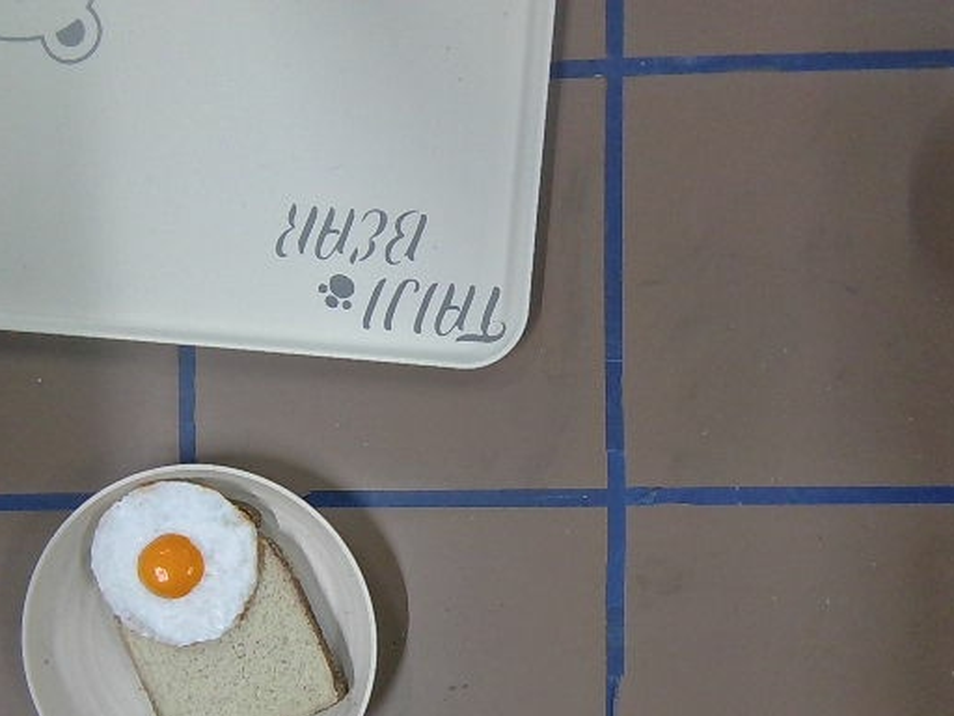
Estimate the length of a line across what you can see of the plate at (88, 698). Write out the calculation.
True size ≈ 19.6 cm
Edges: (31, 688), (366, 587)
Size in the image = sqrt((366 - 31)^2 + (688 - 587)^2) = 350 px
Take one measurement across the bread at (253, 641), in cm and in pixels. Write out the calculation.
True size ≈ 10.6 cm
Edges: (147, 695), (312, 612)
Size in the image = sqrt((312 - 147)^2 + (695 - 612)^2) = 185 px
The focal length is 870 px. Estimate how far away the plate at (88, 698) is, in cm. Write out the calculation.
Depth = focal length * true size / size in the image = 870 * 19.6 / 350 = 48.7 cm
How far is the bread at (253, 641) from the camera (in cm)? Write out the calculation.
Depth = focal length * true size / size in the image = 870 * 10.6 / 185 = 49.8 cm
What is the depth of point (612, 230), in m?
0.48
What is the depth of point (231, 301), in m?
0.49
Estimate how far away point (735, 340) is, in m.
0.48
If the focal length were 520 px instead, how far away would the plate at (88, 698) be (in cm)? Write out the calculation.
Depth = focal length * true size / size in the image = 520 * 19.6 / 350 = 29.1 cm
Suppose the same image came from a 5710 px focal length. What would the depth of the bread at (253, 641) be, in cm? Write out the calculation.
Depth = focal length * true size / size in the image = 5710 * 10.6 / 185 = 327.2 cm
